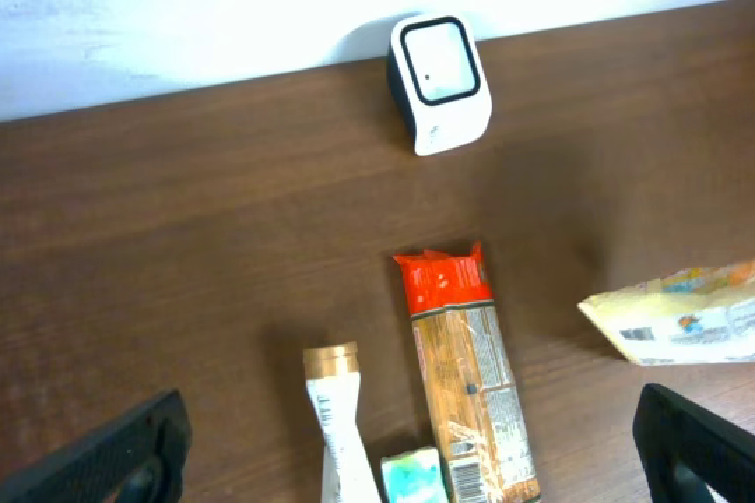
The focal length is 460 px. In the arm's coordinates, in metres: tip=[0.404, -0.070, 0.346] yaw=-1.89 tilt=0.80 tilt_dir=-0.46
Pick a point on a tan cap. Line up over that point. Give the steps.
Tan cap: pixel (332, 361)
Going straight down, the gripper lands at: (360, 408)
Gap right in the image ≈ -0.028 m
Gap up in the image ≈ 0.038 m
Image right, in the arm's axes = (cos(yaw), sin(yaw)) = (cos(-1.89), sin(-1.89)) = (-0.314, -0.949)
Image up, in the arm's axes = (-sin(yaw), cos(yaw)) = (0.949, -0.314)
Move = gap right * image right + gap up * image up = -0.028 * (-0.314, -0.949) + 0.038 * (0.949, -0.314) = (0.045, 0.015) m
Goal = tip + move = (0.404, -0.070) + (0.045, 0.015) = (0.449, -0.055) m
Length of the move = sqrt(0.045^2 + 0.015^2) = 0.047 m
Already lined up (within 0.02 m)? 0.047 >= 0.02, so no
